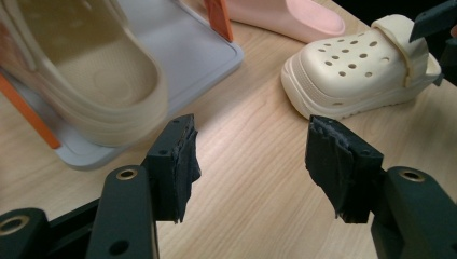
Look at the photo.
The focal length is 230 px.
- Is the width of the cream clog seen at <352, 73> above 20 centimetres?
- No
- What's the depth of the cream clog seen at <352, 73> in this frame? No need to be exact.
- Around 26 centimetres
